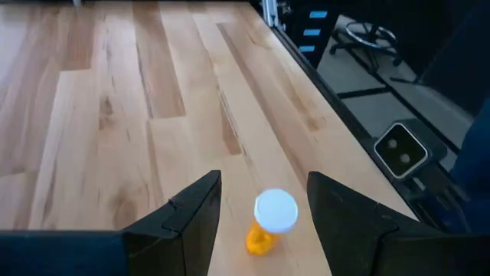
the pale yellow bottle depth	6 inches
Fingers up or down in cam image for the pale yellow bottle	down
